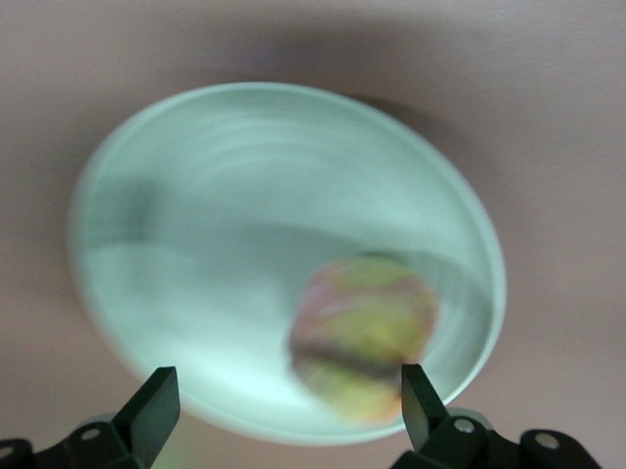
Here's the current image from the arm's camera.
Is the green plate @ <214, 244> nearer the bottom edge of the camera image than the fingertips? No.
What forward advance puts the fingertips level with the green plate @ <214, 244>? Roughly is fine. 6 centimeters.
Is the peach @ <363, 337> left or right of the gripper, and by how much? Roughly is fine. Right by 3 centimeters.
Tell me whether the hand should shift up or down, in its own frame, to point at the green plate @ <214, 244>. Up.
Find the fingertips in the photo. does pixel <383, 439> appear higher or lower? Lower.
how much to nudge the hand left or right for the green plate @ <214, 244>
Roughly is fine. Left by 5 centimeters.
